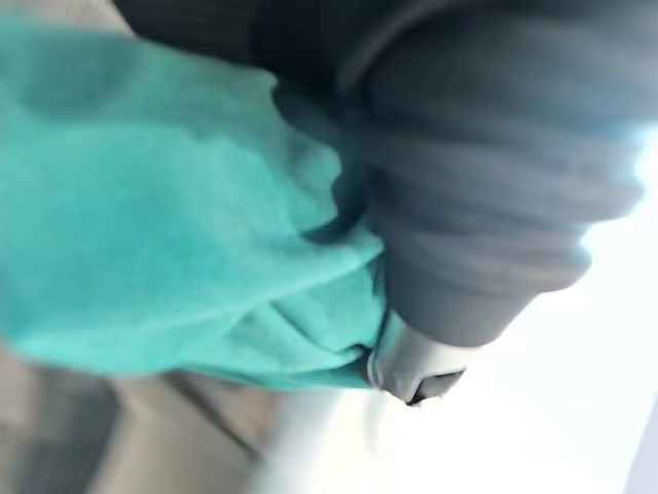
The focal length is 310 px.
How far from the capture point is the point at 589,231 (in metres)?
0.093

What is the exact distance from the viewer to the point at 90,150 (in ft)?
0.267

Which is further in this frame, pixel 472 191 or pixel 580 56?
pixel 472 191

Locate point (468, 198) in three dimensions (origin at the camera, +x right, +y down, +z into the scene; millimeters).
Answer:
(36, -16, 87)

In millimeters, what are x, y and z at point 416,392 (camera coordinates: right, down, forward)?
(37, 64, 146)

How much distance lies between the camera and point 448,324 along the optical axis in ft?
0.378

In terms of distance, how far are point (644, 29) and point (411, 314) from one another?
0.100 m

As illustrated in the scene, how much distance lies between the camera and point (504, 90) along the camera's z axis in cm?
7.0

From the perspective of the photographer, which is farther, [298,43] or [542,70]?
[298,43]

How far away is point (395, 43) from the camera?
0.245 ft

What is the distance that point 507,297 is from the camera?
105 mm

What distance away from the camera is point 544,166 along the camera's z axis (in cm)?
7.8

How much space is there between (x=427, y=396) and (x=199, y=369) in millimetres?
105

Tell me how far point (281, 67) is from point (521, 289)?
4.10 inches

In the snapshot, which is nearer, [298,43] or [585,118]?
[585,118]

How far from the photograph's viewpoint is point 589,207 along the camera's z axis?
0.281 ft

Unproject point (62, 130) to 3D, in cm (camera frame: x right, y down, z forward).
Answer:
(-7.0, -3.2, 7.9)

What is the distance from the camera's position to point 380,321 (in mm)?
128

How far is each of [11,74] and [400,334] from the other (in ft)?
0.477

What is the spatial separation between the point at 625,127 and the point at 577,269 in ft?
0.144

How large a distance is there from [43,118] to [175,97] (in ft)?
0.107
